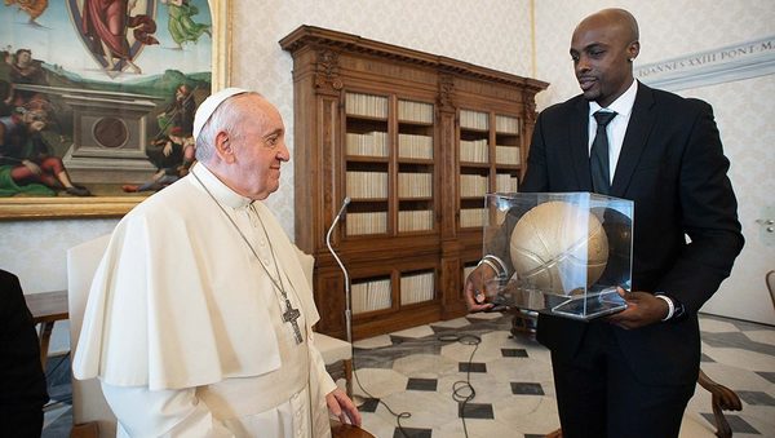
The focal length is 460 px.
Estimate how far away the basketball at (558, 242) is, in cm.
102.3
